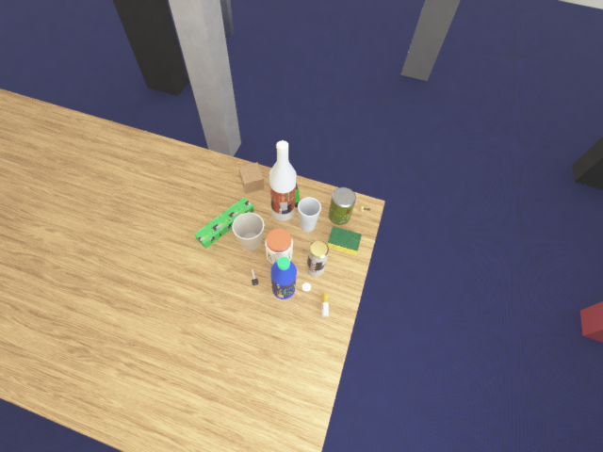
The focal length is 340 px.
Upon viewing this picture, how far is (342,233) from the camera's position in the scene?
1032 millimetres

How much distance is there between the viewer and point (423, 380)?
1724mm

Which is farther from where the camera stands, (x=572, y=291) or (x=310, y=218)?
(x=572, y=291)

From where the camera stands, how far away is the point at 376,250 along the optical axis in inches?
82.99

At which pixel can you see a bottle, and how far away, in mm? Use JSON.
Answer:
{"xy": [284, 278], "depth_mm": 840}

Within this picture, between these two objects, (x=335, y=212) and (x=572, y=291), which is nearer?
(x=335, y=212)

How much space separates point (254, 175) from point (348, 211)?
33.1 cm

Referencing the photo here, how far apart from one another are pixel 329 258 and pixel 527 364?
1.50 metres

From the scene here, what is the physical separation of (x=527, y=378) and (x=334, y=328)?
1467mm

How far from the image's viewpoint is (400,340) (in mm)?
1825

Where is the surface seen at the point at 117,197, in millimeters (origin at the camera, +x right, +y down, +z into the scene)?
(-607, -95, 1108)

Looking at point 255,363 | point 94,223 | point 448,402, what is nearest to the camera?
point 255,363

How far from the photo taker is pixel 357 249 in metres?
1.00

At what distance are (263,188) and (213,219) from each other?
0.21 m

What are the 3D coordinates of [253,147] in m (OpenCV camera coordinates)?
(-0.356, -0.588, 2.514)

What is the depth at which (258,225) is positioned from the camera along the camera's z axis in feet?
3.32

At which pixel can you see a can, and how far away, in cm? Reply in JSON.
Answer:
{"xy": [317, 258], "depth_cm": 88.3}

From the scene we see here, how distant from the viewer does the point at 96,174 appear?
1.15 meters

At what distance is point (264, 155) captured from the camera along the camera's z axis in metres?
2.48

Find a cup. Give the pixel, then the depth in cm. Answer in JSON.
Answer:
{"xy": [308, 209], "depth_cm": 105.1}
